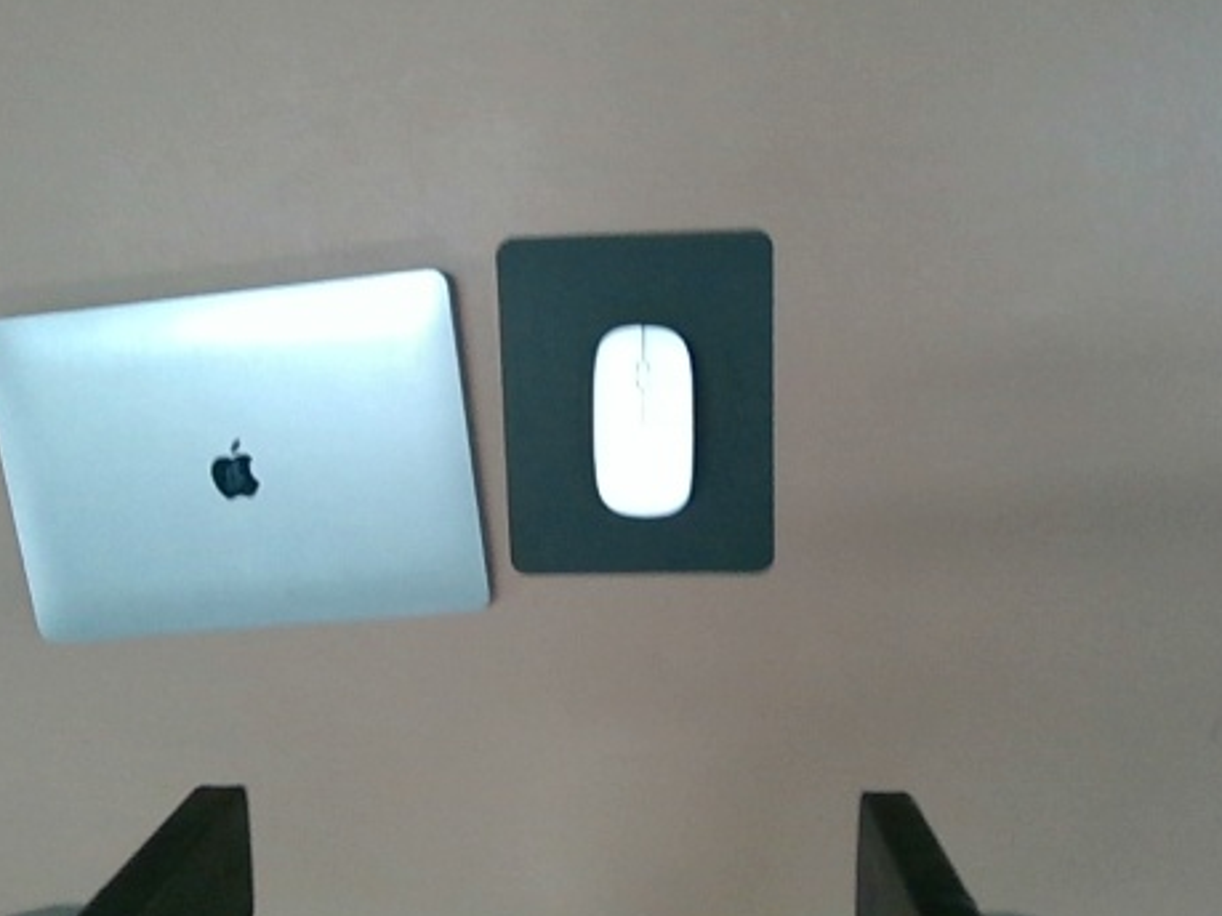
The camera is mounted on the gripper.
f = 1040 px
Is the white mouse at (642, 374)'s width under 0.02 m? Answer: No
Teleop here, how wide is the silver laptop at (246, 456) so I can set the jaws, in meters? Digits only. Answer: 0.208
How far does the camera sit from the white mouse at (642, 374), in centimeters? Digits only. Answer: 60.0
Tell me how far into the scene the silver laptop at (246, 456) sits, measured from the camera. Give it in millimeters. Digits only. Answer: 639
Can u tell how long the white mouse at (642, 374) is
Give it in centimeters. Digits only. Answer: 11.4
